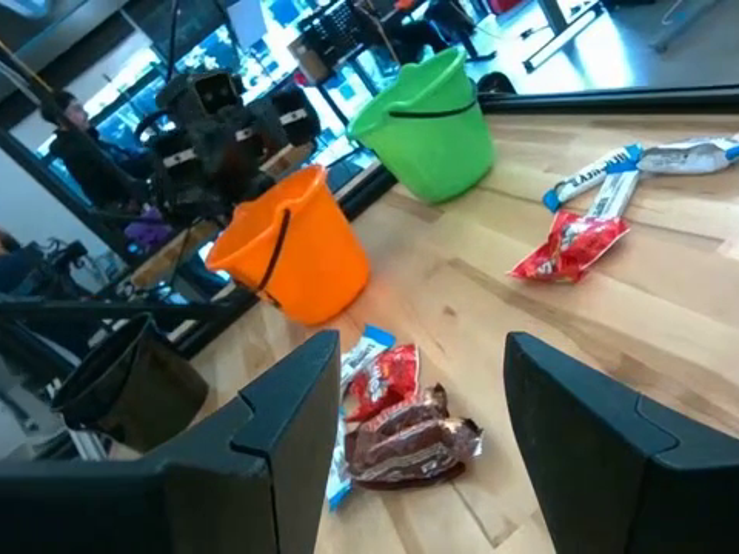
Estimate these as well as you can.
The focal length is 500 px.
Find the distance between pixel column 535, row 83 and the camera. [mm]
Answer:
3333 millimetres
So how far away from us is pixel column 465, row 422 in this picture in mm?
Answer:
307 millimetres
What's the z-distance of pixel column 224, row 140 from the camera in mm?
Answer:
527 millimetres
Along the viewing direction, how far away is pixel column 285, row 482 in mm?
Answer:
67 millimetres
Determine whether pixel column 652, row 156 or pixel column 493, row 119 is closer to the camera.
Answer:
pixel column 652, row 156
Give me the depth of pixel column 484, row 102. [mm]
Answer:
766 millimetres
